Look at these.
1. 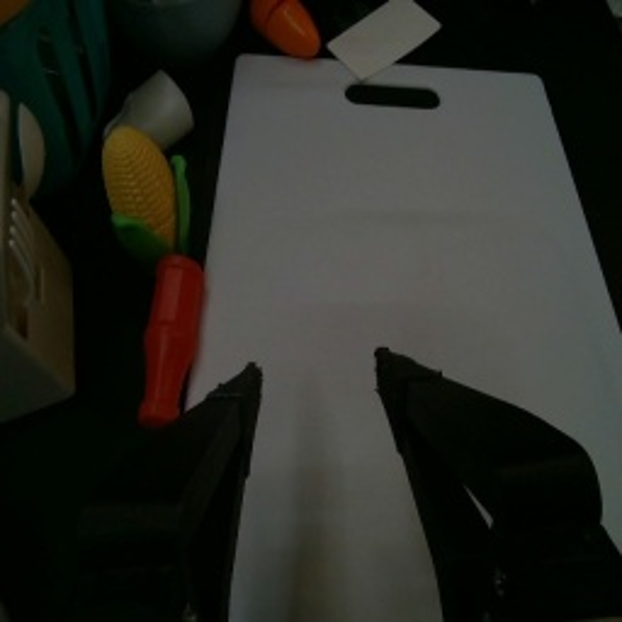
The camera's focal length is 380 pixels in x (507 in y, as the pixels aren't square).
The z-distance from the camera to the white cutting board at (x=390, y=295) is 26 cm.
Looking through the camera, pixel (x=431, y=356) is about 24 cm away.
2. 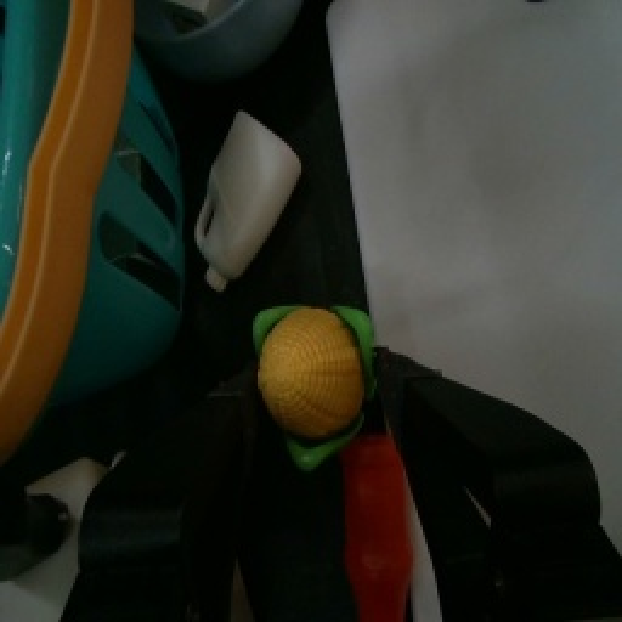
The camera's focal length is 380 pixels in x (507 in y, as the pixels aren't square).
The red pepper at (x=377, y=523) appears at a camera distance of 15 cm.
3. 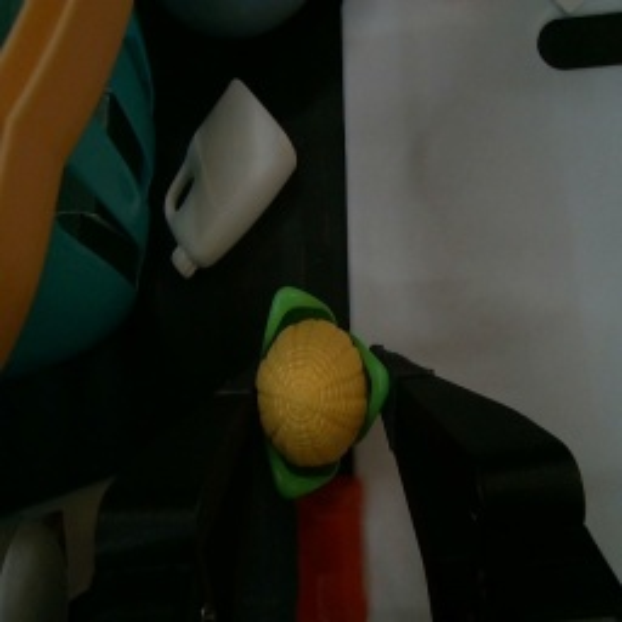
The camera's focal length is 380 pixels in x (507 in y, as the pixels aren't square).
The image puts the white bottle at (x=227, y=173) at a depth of 17 cm.
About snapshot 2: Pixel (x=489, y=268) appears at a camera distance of 18 cm.
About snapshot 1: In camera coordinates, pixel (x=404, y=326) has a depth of 25 cm.
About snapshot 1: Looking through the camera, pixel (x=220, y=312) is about 25 cm away.
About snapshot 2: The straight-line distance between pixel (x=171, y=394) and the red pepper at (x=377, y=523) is 12 cm.
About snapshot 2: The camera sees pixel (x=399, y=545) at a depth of 15 cm.
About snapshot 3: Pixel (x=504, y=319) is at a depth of 18 cm.
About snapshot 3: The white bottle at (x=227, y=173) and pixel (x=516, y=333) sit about 14 cm from each other.
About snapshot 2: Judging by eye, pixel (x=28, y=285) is 10 cm from the camera.
